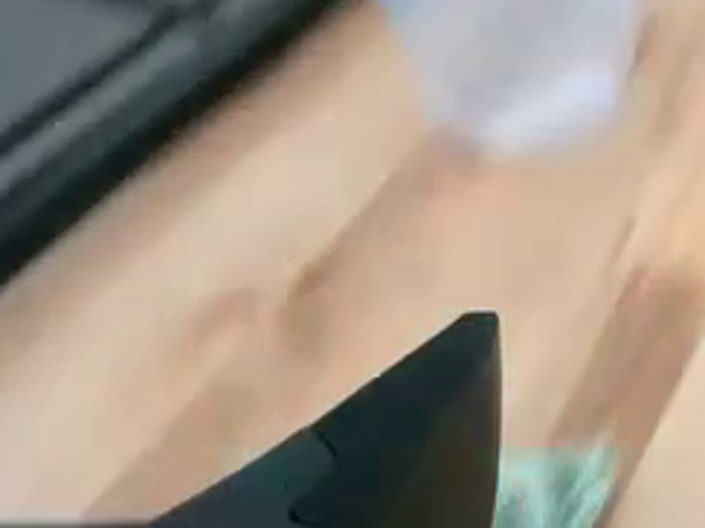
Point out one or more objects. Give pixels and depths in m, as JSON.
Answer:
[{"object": "bins", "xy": [503, 1], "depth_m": 0.284}]

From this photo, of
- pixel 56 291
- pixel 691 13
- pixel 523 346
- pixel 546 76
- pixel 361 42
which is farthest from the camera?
pixel 361 42

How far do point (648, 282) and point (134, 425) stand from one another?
0.159m

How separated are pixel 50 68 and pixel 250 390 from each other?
201.7 centimetres

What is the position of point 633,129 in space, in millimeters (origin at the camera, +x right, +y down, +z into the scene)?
(105, -50, 338)

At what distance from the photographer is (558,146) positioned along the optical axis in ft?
1.118

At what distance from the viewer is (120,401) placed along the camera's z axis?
30.7 centimetres

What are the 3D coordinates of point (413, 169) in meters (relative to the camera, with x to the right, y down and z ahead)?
(0.023, -0.035, 0.351)

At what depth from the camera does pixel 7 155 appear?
1.969m

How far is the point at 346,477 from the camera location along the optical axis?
70 millimetres

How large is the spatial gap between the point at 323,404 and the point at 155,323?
71 mm

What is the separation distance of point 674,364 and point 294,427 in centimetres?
11.1

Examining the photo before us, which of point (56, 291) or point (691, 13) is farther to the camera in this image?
point (691, 13)

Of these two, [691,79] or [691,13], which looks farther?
[691,13]

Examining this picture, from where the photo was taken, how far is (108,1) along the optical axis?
7.627 ft

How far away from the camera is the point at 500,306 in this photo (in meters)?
0.295

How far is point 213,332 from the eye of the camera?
1.044ft

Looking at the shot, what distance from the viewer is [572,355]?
0.275 meters
